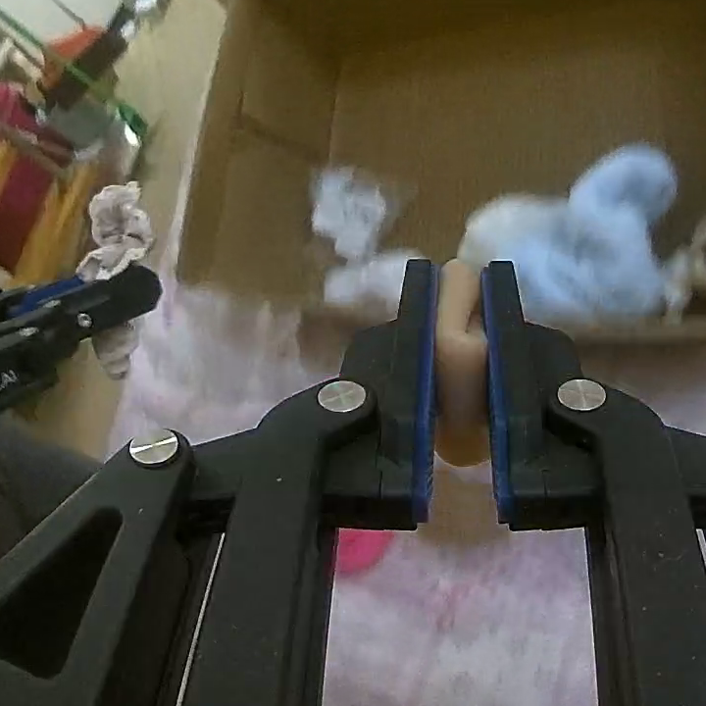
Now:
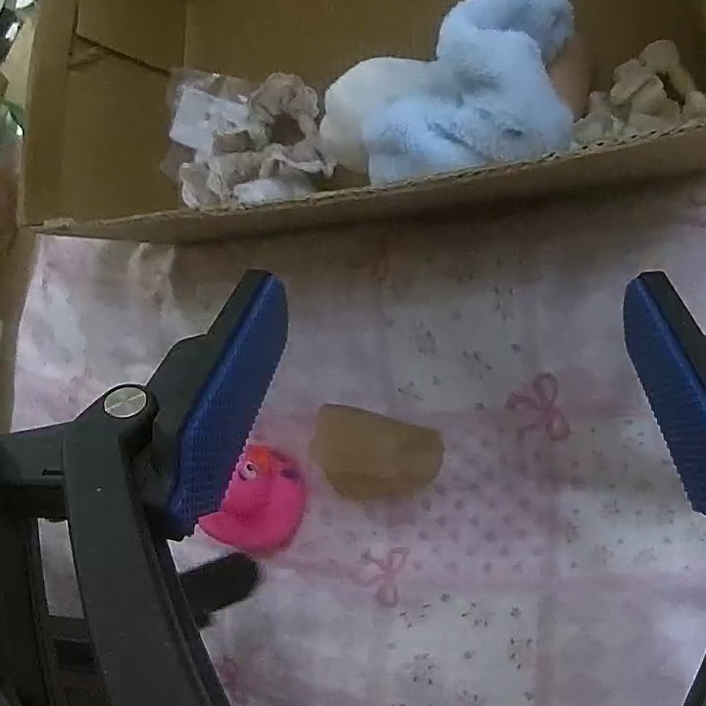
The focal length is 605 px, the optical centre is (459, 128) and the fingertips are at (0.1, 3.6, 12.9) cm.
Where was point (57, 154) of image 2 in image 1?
[218, 222]
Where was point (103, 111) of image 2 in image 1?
[258, 187]
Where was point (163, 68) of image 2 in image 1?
[310, 154]
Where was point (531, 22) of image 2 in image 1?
[642, 195]
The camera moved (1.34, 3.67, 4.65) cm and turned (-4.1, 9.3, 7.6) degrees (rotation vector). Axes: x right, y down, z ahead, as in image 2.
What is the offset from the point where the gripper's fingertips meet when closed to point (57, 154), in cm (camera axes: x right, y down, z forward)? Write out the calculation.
Match in image 1: (218, 222)
Lens distortion: too large to triangulate
Depth ≈ 23.2 cm
Right of the camera ≈ -18.4 cm
Down from the camera ≈ 1.2 cm
Offset = (right, down, depth) - fingertips = (-18.4, 1.2, 23.2) - (0.1, 3.6, 12.9) = (-18.5, -2.4, 10.3) cm
Between the fingers? no
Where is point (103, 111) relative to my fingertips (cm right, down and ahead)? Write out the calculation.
Match in image 1: (258, 187)
Lens distortion: too large to triangulate
Depth ≈ 26.4 cm
Right of the camera ≈ -17.8 cm
Down from the camera ≈ -0.8 cm
Offset = (right, down, depth) - fingertips = (-17.8, -0.8, 26.4) - (0.1, 3.6, 12.9) = (-17.9, -4.4, 13.5) cm
Between the fingers? no
